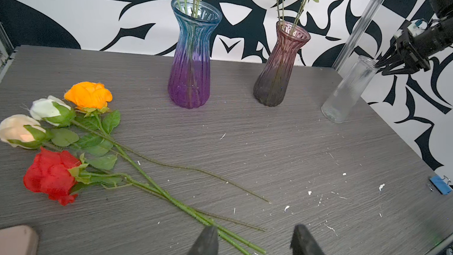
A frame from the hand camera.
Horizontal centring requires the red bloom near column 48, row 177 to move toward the right.
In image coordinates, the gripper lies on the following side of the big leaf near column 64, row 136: right.
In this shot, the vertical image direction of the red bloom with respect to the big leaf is down.
